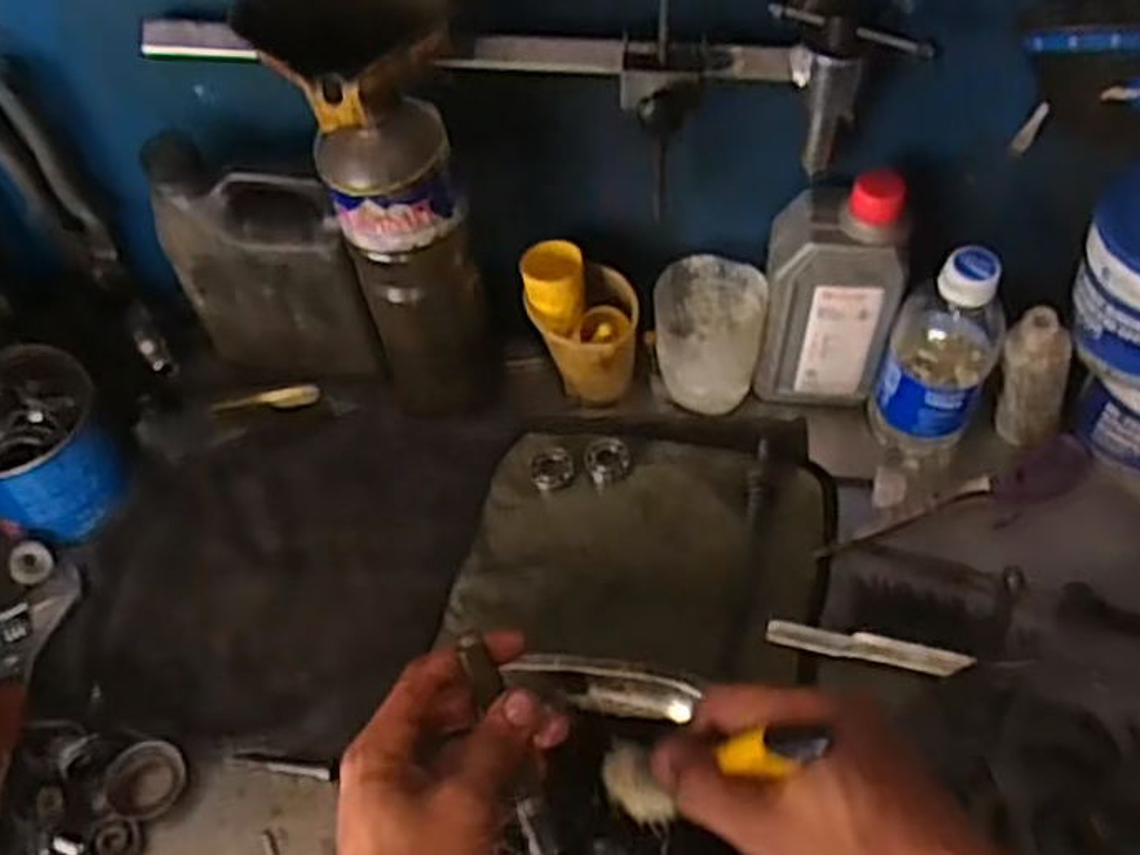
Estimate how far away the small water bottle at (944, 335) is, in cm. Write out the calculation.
Edges: (986, 247), (905, 449)
Physical size ≈ 13.4 cm
Apparent size = √((986 − 905)² + (449 − 247)²) = 218 px
Focal length ≈ 1100 px
Depth = focal length × physical size ÷ apparent size = 1100 × 13.4 ÷ 218 = 67.6 cm
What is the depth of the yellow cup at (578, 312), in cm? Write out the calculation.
Edges: (539, 242), (619, 400)
Physical size ≈ 11.9 cm
Apparent size = √((619 − 539)² + (400 − 242)²) = 177 px
Depth = focal length × physical size ÷ apparent size = 1100 × 11.9 ÷ 177 = 74.0 cm
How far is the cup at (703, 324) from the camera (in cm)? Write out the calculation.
Edges: (710, 254), (710, 415)
Physical size ≈ 10.8 cm
Apparent size = 415 − 254 = 161 px
Depth = focal length × physical size ÷ apparent size = 1100 × 10.8 ÷ 161 = 73.8 cm
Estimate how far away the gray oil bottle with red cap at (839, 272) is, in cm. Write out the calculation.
Edges: (861, 173), (836, 405)
Physical size ≈ 14.9 cm
Apparent size = √((861 − 836)² + (405 − 173)²) = 233 px
Depth = focal length × physical size ÷ apparent size = 1100 × 14.9 ÷ 233 = 70.3 cm
